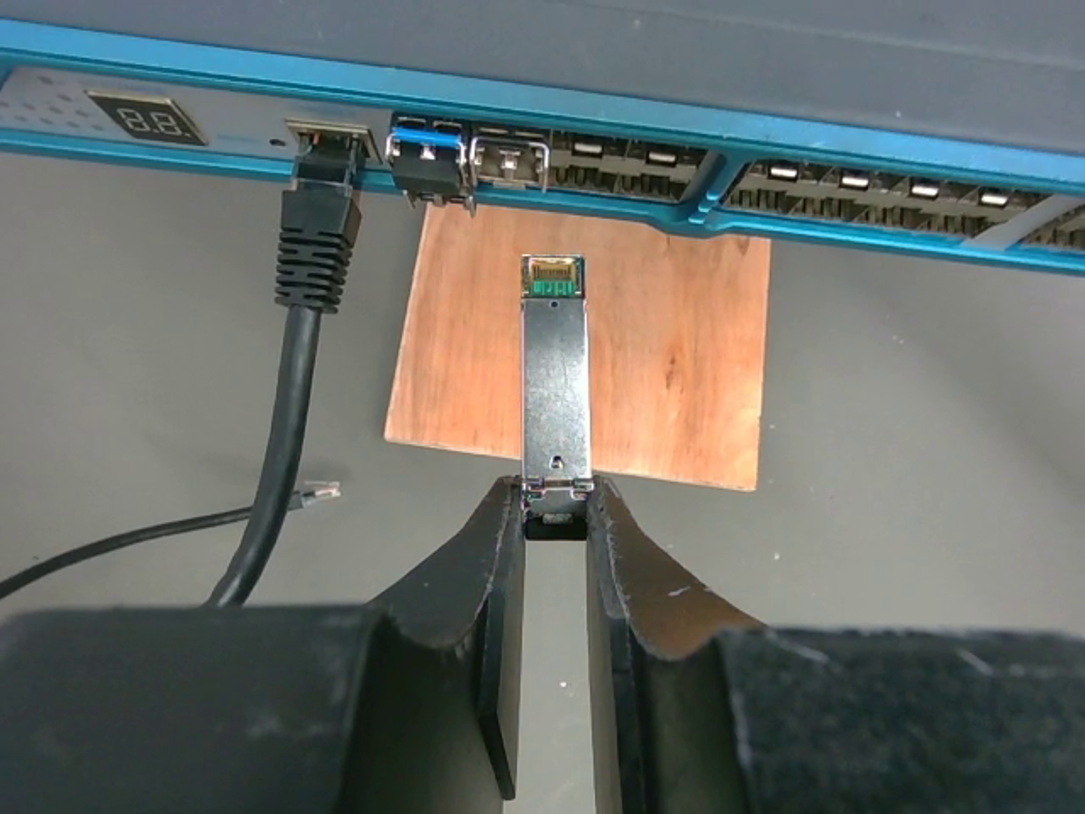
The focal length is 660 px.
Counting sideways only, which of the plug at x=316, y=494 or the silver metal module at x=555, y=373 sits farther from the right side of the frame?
the plug
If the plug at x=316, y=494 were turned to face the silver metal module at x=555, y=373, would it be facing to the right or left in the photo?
right
